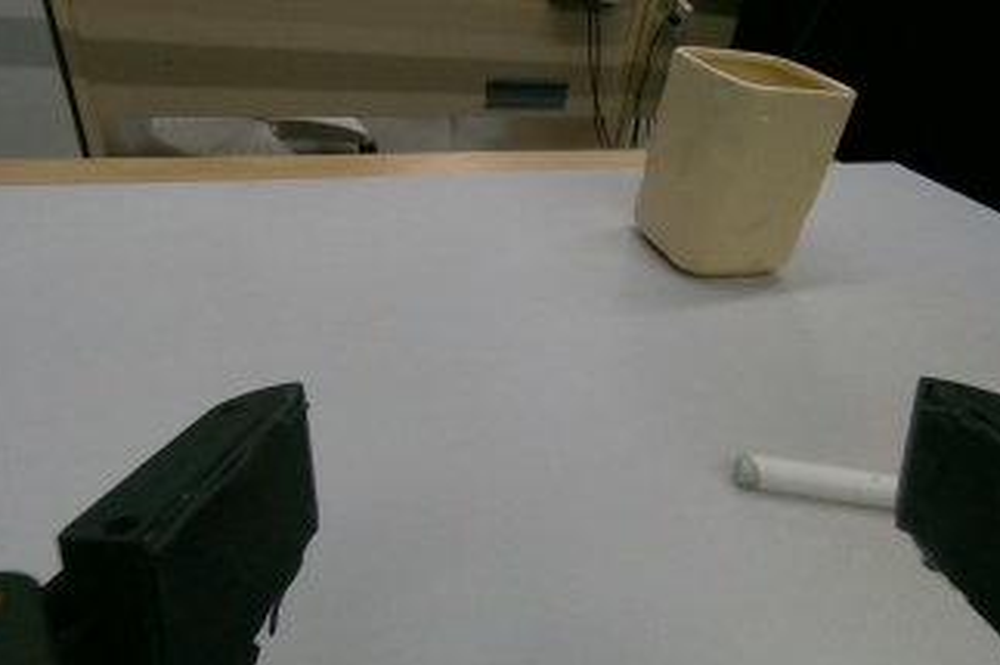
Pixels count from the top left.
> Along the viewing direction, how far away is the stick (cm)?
25.2
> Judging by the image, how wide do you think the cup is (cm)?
9.7
